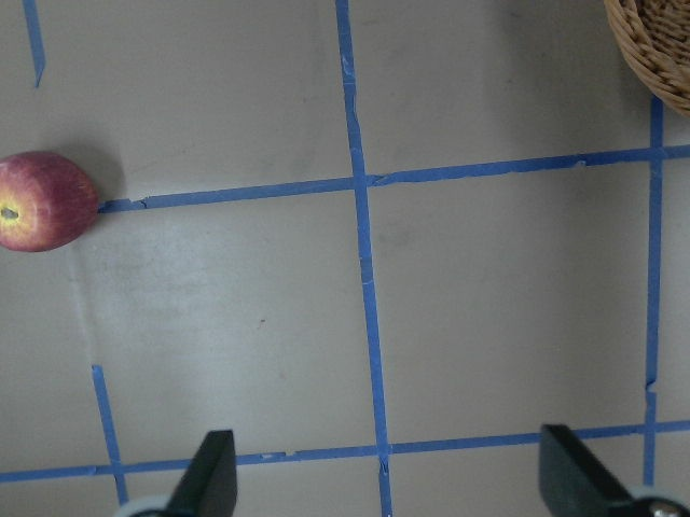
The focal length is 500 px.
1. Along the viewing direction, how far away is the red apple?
By my estimate, the red apple is 35.3 centimetres from the camera.
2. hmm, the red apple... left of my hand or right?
Compared with the jaws, the red apple is off to the left.
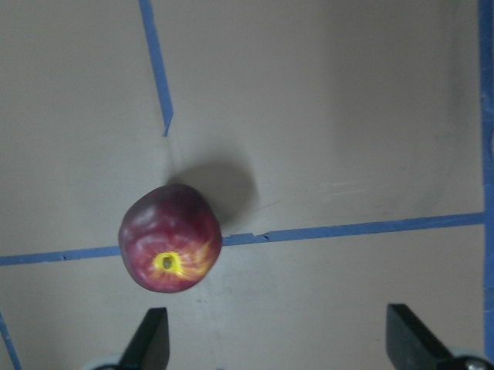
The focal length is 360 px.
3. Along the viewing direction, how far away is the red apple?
By my estimate, the red apple is 25.5 centimetres from the camera.
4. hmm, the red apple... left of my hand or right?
Compared with the jaws, the red apple is off to the left.
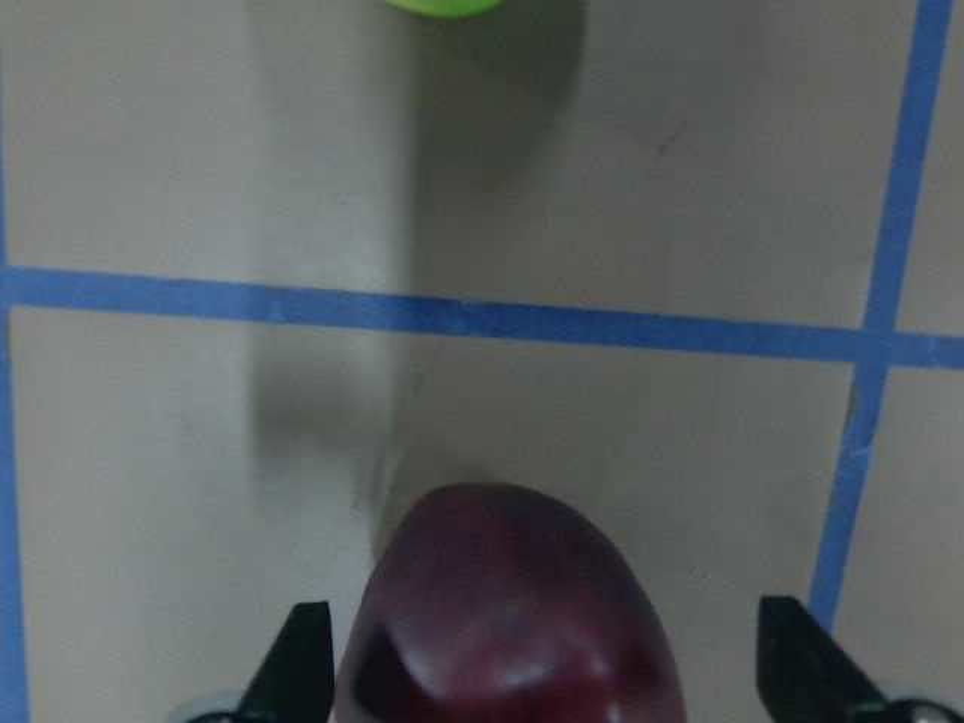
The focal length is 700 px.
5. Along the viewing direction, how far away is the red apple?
By my estimate, the red apple is 14.5 centimetres from the camera.
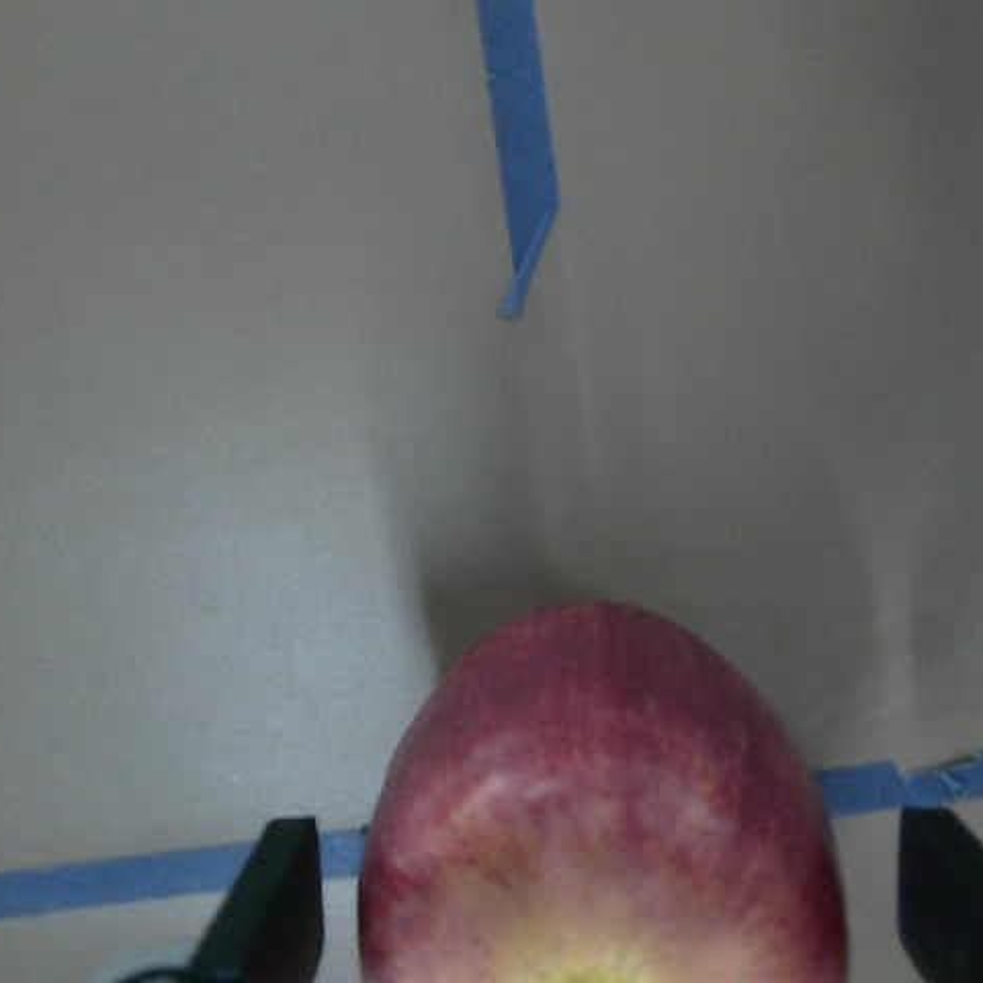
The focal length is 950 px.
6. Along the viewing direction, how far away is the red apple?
By my estimate, the red apple is 11.9 centimetres from the camera.
